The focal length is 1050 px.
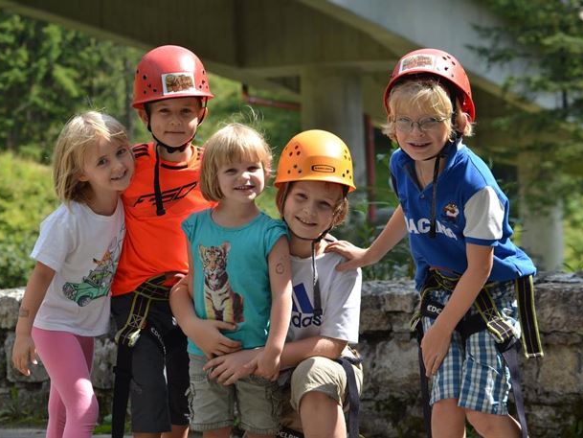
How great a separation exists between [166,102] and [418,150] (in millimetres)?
1179

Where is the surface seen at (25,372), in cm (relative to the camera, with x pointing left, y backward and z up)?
(107, -419, -61)

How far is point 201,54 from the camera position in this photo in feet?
60.3

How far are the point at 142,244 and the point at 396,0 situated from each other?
12023mm

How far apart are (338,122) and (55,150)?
15265mm

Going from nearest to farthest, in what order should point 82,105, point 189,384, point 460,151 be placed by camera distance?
point 460,151 → point 189,384 → point 82,105

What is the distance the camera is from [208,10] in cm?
1818

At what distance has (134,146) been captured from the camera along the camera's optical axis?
4.43m

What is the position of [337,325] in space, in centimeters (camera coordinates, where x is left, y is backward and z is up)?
(-17, -385, -39)

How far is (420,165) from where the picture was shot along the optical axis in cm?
379

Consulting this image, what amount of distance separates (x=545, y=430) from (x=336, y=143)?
1946 mm

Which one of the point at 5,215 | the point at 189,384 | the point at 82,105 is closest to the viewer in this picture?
the point at 189,384

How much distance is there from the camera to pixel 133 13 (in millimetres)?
17335

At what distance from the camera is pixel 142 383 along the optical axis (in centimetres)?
422

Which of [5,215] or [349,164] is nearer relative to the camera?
[349,164]

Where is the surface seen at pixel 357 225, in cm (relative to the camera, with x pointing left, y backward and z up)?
(-54, -862, -6)

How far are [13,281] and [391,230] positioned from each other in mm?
5994

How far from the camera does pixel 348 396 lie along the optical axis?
3885mm

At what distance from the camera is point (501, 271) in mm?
3731

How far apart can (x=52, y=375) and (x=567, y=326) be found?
2357 millimetres

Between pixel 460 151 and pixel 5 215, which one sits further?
pixel 5 215

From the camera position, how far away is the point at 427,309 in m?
3.88

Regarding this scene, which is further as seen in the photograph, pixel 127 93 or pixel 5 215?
pixel 127 93
